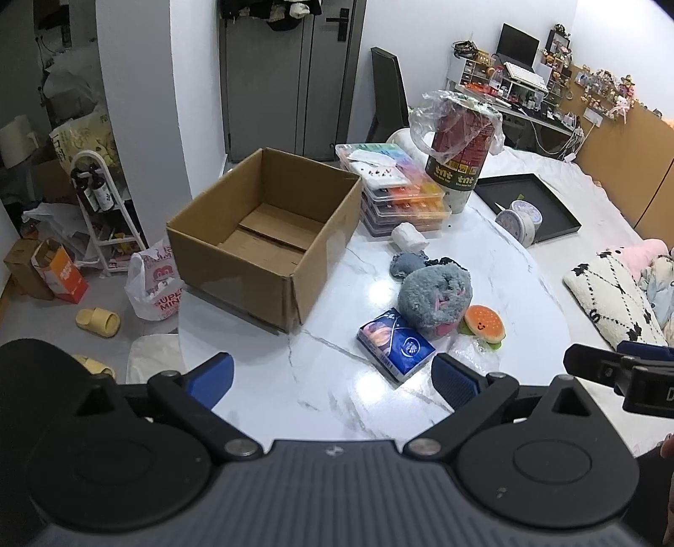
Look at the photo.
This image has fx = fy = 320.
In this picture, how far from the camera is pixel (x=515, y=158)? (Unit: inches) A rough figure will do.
About 55 inches
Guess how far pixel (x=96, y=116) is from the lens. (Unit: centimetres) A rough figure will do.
About 73 centimetres
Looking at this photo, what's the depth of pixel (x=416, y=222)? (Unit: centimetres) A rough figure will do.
About 47 centimetres
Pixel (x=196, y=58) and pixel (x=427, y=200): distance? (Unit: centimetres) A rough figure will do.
About 109 centimetres
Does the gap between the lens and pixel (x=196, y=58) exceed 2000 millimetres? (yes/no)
No
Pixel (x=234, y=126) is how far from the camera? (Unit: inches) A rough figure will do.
About 68 inches
